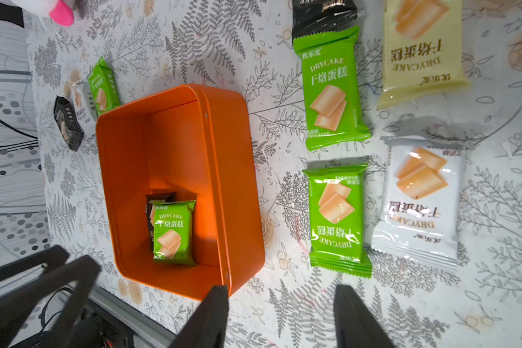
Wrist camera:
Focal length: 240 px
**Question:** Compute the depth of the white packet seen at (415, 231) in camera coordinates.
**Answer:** 168 mm

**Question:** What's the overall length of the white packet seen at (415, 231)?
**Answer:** 79 mm

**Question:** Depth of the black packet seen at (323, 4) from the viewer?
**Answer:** 179 mm

